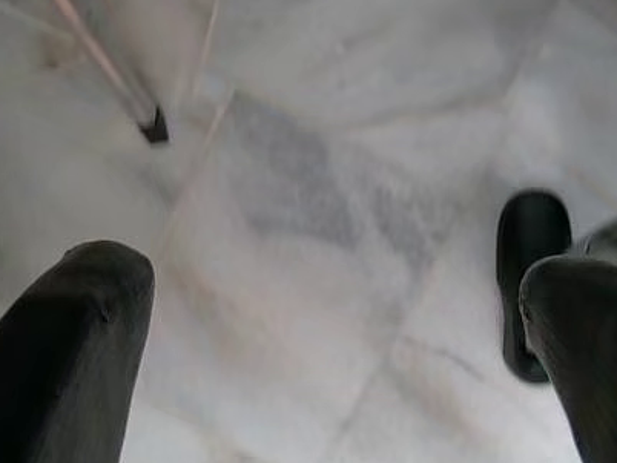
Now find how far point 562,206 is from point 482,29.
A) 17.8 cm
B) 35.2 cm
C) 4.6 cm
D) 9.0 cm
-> A
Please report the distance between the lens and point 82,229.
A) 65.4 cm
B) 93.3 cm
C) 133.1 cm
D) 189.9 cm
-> A
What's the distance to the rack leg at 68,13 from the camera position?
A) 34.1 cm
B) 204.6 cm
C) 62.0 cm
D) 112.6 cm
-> C
